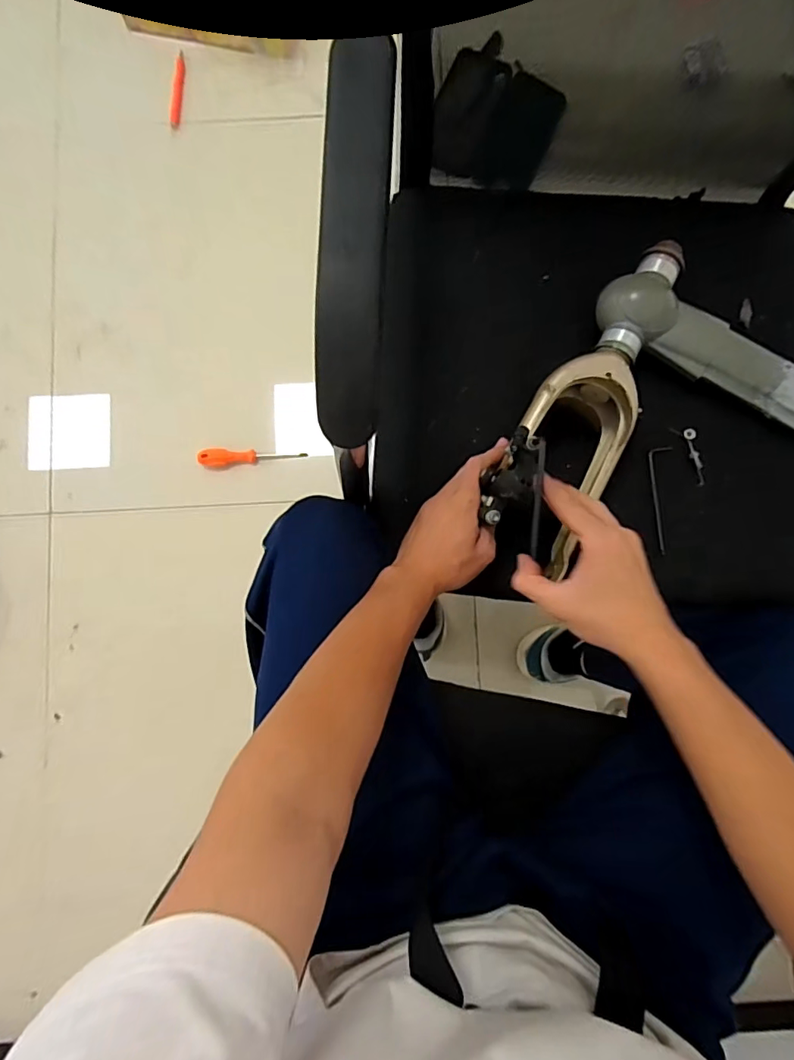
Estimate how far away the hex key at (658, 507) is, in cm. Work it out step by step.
Edge pixels: (667, 445), (659, 554)
Actual span across the view ~ 11.1 cm
Apparent span = sqrt((667 - 659)**2 + (554 - 445)**2) = 109 px
Focal length ~ 510 px
Distance from the camera = focal length * actual span / apparent span = 510 * 11.1 / 109 = 51.9 cm
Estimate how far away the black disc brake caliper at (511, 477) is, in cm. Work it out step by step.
Edge pixels: (543, 442), (482, 525)
Actual span across the view ~ 9.2 cm
Apparent span = sqrt((543 - 482)**2 + (525 - 442)**2) = 103 px
Distance from the camera = focal length * actual span / apparent span = 510 * 9.2 / 103 = 45.6 cm
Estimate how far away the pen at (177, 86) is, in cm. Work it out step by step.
Edge pixels: (181, 51), (173, 130)
Actual span across the view ~ 16.7 cm
Apparent span = sqrt((181 - 173)**2 + (130 - 51)**2) = 79 px
Distance from the camera = focal length * actual span / apparent span = 510 * 16.7 / 79 = 107.8 cm
